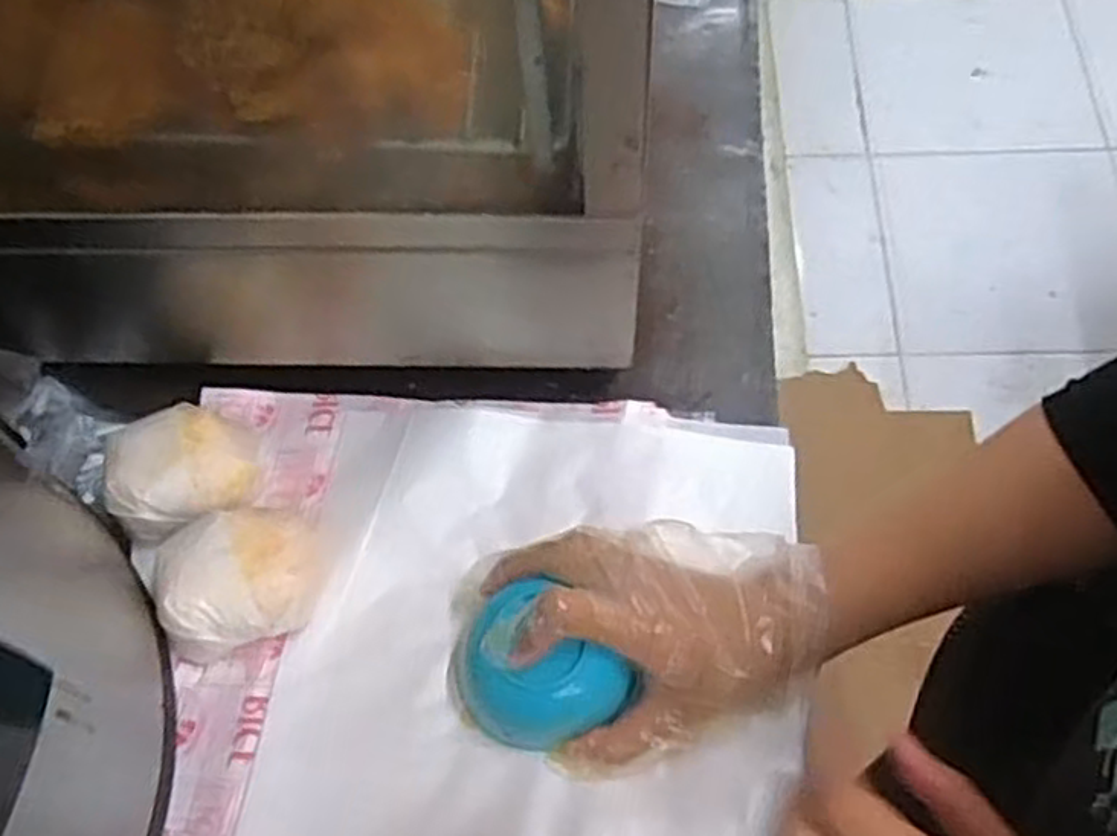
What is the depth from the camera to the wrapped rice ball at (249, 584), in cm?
51.1
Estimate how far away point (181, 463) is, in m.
0.520
